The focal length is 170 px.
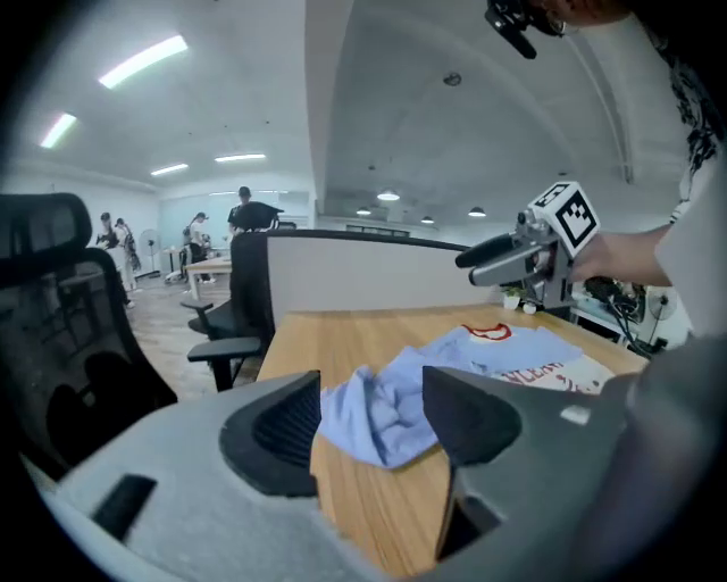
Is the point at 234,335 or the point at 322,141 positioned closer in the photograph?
the point at 234,335

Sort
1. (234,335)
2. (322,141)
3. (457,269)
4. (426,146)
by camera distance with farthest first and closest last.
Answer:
(426,146) → (322,141) → (234,335) → (457,269)

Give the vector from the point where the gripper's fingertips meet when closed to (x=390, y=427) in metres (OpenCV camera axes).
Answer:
(0.019, 0.126, 0.071)

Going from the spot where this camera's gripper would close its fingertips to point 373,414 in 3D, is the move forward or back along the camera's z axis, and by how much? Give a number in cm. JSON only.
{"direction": "forward", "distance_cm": 8.4}

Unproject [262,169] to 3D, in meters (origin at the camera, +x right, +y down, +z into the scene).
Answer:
(-2.863, -3.158, 3.660)

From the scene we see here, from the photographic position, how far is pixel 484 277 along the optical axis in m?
0.190

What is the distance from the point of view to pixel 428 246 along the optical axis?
0.592m

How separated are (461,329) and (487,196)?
6575 mm

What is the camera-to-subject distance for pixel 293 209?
435.5 cm

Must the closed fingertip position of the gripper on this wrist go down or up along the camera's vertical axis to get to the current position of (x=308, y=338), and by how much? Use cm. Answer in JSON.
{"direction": "down", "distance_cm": 7.0}

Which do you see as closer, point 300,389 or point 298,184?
point 300,389

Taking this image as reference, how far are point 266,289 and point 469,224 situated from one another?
7.262 m

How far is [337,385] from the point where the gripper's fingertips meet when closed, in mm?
195

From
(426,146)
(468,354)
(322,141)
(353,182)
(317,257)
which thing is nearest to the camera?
(468,354)

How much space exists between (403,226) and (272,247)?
6.582 metres

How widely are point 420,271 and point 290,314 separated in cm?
46.6

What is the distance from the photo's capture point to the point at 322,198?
4345 mm

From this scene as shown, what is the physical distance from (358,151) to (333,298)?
4317 millimetres

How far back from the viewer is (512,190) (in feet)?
12.746

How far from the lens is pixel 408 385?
0.872 feet

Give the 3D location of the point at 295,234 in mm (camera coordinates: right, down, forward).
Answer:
(-213, -152, 465)

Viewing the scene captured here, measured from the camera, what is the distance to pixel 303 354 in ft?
1.080

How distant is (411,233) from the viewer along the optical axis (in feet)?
21.224

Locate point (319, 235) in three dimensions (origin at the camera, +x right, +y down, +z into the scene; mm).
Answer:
(-146, -151, 485)

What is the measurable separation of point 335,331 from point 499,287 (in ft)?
2.718

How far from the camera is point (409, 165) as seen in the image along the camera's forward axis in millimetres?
3918

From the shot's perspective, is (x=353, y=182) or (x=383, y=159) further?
(x=353, y=182)
